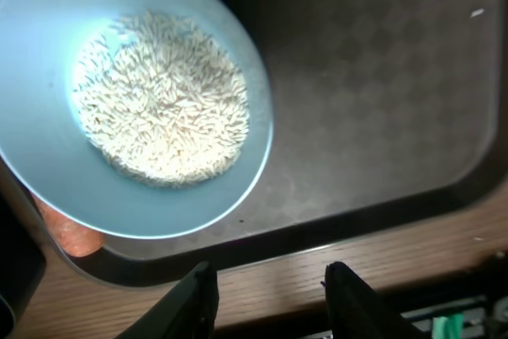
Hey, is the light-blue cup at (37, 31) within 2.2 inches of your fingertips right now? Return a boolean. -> false
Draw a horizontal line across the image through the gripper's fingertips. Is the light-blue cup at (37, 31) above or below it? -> above
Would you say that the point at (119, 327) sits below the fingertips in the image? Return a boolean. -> true
